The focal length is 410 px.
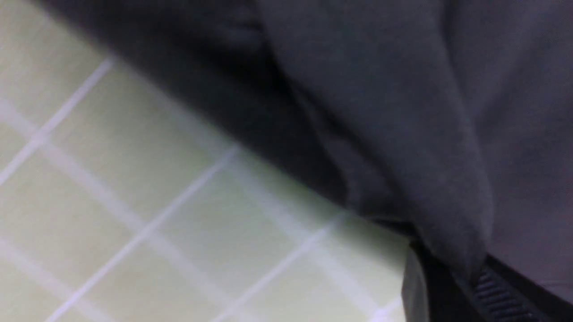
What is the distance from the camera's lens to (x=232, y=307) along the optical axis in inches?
6.52

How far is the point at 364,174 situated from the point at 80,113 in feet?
0.315

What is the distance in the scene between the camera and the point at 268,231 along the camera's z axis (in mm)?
153

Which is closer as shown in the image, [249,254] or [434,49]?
[434,49]

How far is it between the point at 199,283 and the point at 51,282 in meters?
0.057

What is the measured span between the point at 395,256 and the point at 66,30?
0.453 ft

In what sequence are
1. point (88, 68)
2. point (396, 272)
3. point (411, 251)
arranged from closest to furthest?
point (411, 251)
point (88, 68)
point (396, 272)

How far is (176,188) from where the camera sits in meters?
0.146

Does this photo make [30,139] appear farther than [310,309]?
No

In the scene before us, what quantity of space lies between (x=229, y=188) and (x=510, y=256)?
11.1 centimetres

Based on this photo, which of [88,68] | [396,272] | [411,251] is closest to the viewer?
[411,251]

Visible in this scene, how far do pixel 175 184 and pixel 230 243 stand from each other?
1.20 inches

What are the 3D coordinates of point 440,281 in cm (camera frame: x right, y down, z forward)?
(3.2, 2.5, 9.0)

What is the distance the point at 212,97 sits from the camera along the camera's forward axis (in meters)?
0.130

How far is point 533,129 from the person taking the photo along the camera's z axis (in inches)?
5.57

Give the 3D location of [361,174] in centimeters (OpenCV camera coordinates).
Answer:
(2.2, 0.2, 13.4)

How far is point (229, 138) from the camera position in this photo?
139mm

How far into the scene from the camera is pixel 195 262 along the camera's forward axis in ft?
0.515

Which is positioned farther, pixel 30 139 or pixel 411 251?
pixel 30 139

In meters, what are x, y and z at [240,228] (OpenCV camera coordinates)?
(-0.020, 0.023, 0.152)

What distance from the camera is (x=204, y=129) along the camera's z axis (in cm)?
13.8

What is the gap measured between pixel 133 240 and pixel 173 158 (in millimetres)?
38

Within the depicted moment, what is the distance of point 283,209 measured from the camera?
0.491 ft
